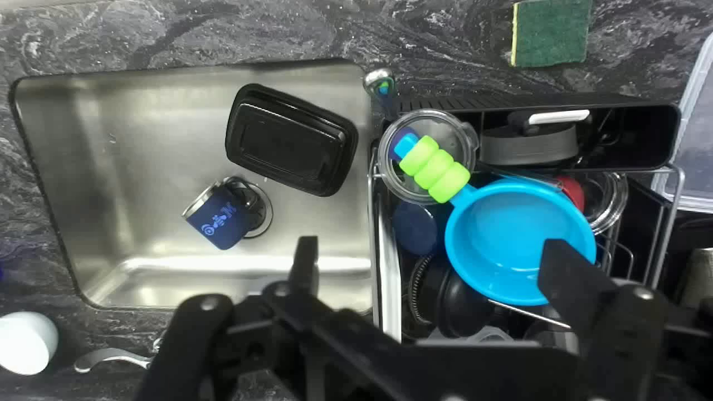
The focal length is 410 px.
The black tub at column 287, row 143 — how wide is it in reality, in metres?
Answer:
Approximately 0.145 metres.
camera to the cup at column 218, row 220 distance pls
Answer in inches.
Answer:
Approximately 27.9 inches.
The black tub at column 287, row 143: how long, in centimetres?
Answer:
Approximately 21.4 centimetres.
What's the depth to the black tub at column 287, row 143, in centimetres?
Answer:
Approximately 67.2 centimetres.
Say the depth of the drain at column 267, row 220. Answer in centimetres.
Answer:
Approximately 78.8 centimetres.
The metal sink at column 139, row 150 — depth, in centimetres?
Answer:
Approximately 74.8 centimetres.
